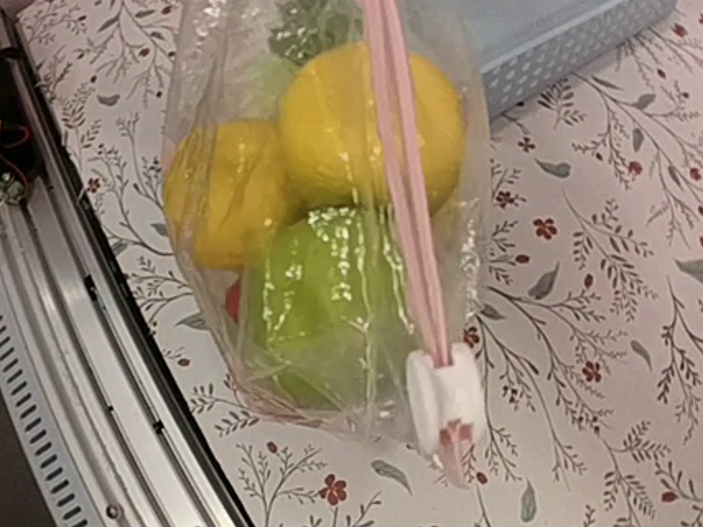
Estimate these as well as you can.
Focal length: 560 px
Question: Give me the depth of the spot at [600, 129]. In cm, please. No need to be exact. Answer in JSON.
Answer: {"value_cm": 40}

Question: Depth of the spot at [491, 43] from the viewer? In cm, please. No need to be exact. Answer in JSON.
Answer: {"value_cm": 44}

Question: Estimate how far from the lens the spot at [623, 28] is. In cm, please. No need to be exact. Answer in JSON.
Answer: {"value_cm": 39}

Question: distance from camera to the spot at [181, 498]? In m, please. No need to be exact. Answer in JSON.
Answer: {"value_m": 0.35}

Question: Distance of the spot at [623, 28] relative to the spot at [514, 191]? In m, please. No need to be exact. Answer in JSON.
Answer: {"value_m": 0.17}

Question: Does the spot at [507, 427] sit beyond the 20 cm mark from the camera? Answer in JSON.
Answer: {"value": true}

